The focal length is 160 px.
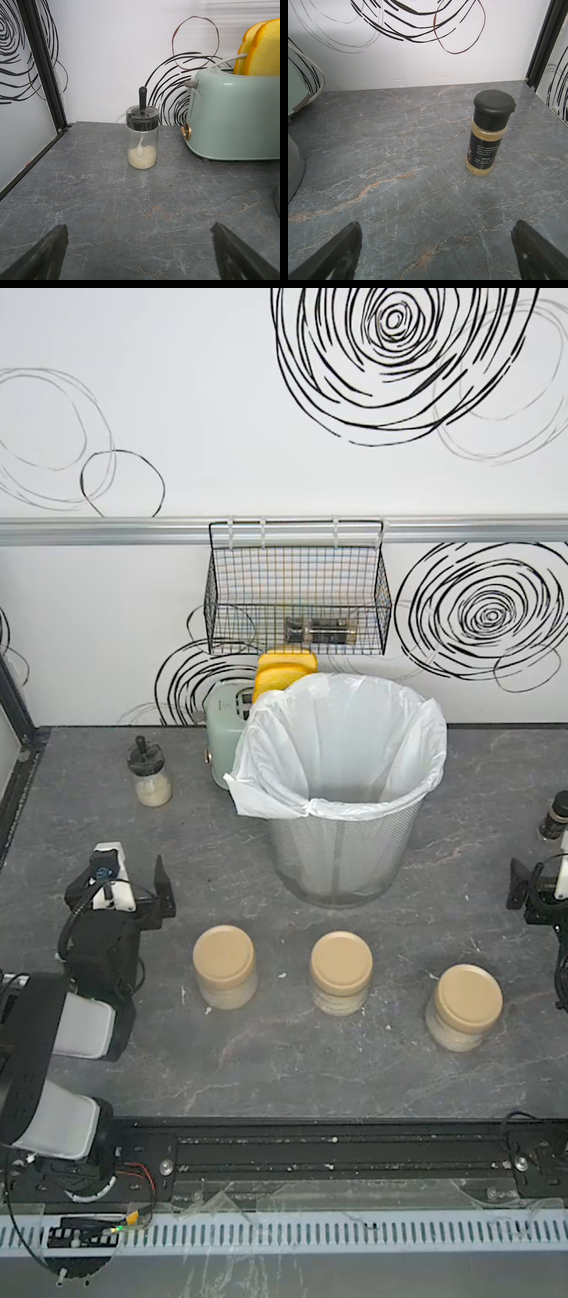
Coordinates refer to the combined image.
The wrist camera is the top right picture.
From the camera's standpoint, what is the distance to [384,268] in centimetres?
15.9

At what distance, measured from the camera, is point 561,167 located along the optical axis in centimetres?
21.6

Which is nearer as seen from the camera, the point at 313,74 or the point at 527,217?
the point at 527,217

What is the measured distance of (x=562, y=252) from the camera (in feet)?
0.493

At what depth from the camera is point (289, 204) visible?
220 millimetres

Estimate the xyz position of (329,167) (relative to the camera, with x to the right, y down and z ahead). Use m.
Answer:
(-0.155, 0.040, 0.258)

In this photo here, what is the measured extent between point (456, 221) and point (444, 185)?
0.047 metres

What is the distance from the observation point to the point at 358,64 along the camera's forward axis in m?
0.440

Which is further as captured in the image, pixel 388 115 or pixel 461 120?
pixel 388 115

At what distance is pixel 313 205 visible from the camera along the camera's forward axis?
215mm

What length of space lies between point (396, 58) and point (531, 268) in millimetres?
458

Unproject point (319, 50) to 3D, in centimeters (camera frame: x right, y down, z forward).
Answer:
(-28.0, -21.8, 42.4)

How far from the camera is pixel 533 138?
260 millimetres

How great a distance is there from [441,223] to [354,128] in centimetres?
24.4

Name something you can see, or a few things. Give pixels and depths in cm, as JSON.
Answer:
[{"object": "spice shaker", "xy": [488, 113], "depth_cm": 15.3}, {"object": "black label", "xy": [484, 149], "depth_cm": 18.5}]

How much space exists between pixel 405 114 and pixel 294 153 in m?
0.192

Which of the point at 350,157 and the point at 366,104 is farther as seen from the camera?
the point at 366,104

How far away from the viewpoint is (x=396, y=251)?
0.168 m
